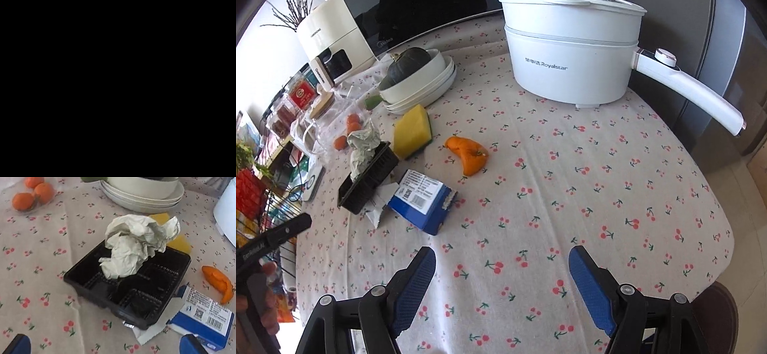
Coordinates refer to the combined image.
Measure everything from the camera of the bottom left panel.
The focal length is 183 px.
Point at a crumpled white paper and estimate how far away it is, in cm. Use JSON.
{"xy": [138, 243], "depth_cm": 20.0}
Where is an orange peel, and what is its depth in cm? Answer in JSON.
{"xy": [219, 283], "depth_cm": 25.0}
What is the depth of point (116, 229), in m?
0.209
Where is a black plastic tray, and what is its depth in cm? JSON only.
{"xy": [130, 289], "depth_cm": 20.0}
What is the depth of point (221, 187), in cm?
42.6
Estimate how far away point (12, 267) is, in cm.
22.6
